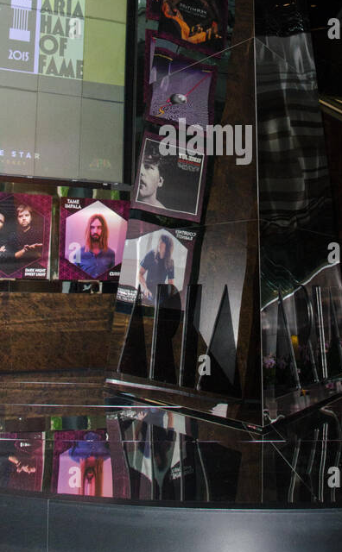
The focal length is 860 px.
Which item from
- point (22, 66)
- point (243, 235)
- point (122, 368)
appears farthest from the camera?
point (22, 66)

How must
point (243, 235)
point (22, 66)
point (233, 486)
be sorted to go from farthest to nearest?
point (22, 66) > point (243, 235) > point (233, 486)

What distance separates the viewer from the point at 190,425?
3995 mm

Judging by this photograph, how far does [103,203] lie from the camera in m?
6.16

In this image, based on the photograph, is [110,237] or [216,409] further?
[110,237]

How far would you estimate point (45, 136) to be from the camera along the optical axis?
19.4 feet

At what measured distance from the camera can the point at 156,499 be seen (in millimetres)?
2635

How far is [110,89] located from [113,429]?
305cm

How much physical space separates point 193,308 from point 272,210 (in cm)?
61

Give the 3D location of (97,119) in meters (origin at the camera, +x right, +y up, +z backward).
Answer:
(-0.53, 1.12, -6.08)

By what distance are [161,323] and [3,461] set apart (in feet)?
4.26

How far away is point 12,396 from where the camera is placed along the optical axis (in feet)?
16.0

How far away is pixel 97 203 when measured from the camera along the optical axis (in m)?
6.14

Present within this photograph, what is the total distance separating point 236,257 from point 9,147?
2485mm

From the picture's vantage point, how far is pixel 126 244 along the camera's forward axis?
458cm

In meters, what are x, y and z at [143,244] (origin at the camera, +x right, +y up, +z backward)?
(-0.14, 0.17, -4.49)

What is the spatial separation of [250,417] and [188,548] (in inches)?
49.8

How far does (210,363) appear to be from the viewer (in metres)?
3.99

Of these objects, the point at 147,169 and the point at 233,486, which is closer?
the point at 233,486

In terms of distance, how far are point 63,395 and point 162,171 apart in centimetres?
144

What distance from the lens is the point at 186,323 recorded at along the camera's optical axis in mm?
4144

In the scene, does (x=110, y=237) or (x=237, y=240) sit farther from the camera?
(x=110, y=237)

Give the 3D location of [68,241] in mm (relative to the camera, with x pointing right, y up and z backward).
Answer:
(-715, 244, -6036)
